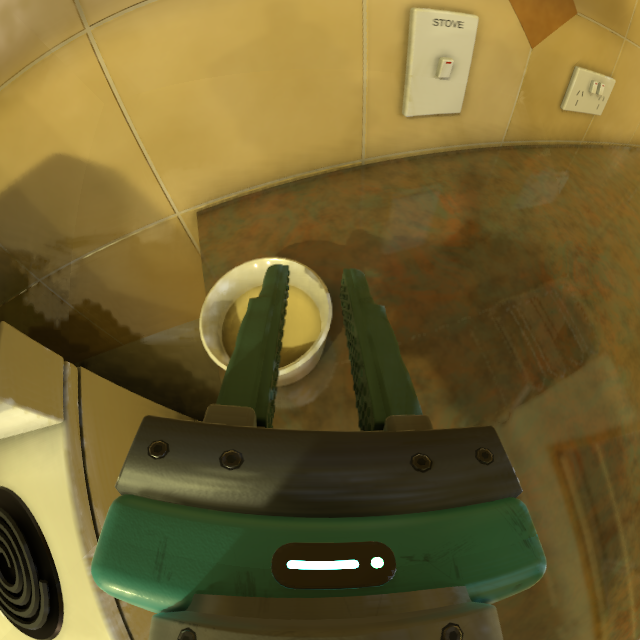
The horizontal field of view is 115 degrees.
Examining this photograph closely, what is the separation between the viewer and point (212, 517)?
4.4 cm

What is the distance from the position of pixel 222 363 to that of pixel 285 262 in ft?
0.254

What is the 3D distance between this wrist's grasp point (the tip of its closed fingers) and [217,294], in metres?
0.076

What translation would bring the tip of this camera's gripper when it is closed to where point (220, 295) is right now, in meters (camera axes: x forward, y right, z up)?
(0.041, -0.064, -0.004)

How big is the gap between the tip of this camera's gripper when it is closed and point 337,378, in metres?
0.080

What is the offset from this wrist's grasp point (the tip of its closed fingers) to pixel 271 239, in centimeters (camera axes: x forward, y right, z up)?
(11.0, -4.1, 5.1)

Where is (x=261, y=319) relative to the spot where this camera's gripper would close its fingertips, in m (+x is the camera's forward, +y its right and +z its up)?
(-0.053, -0.019, -0.020)

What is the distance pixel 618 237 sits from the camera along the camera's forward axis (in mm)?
260

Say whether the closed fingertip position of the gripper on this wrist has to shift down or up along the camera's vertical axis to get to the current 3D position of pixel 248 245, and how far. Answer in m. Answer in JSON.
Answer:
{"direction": "up", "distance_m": 0.046}

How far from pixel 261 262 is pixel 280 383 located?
0.081m

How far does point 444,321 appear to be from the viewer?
23.0cm

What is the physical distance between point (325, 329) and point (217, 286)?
0.079 metres

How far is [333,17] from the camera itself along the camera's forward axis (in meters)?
0.169

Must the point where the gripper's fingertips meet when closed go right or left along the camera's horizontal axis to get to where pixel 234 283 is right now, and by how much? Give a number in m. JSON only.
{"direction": "left", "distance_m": 0.056}

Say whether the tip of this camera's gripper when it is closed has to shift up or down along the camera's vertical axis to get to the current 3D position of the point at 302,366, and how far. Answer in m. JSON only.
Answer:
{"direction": "down", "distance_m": 0.047}

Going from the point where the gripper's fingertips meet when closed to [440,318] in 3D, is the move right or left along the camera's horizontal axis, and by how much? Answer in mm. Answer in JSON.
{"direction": "right", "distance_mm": 94}

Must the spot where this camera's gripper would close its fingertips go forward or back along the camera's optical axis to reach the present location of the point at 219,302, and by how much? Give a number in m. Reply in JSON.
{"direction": "forward", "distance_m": 0.042}

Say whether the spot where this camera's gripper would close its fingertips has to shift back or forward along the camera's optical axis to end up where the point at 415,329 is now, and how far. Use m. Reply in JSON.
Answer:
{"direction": "forward", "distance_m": 0.062}

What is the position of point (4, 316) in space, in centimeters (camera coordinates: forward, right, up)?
(29.3, -44.4, 0.5)

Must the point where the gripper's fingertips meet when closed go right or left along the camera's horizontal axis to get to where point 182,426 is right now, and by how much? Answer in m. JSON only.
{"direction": "left", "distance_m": 0.026}
